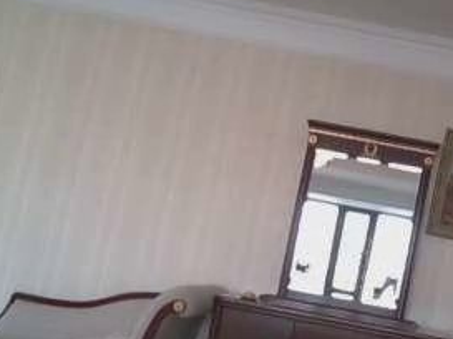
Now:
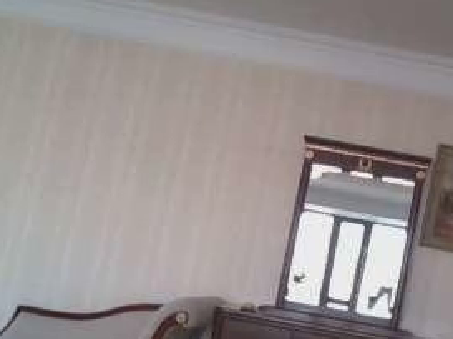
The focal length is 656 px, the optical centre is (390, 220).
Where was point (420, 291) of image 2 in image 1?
[427, 281]
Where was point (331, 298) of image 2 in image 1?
[335, 288]
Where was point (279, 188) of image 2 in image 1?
[282, 175]
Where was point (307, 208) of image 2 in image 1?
[311, 197]
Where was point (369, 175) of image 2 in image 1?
[375, 161]
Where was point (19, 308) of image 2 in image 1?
[14, 295]
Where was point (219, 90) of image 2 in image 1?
[221, 73]
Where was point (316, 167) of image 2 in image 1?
[320, 152]
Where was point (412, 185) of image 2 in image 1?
[419, 171]
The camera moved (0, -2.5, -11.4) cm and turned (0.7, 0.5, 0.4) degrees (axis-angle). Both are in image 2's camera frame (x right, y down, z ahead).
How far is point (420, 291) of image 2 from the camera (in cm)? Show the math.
In image 1: (427, 281)
Lens distortion: small
With the camera's turn undone = (427, 281) rotated by (-0.7, -0.5, -0.4) degrees = (422, 289)
Parallax in x = 422 - 420 = 2 px, too small to triangulate
Depth by eye ≈ 365.5 cm
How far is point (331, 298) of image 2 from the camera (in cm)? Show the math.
In image 1: (335, 288)
Lens distortion: small
With the camera's turn undone = (335, 288) rotated by (-0.7, -0.5, -0.4) degrees = (330, 297)
Parallax in x = 330 - 331 = -1 px, too small to triangulate
Depth by eye ≈ 364.0 cm
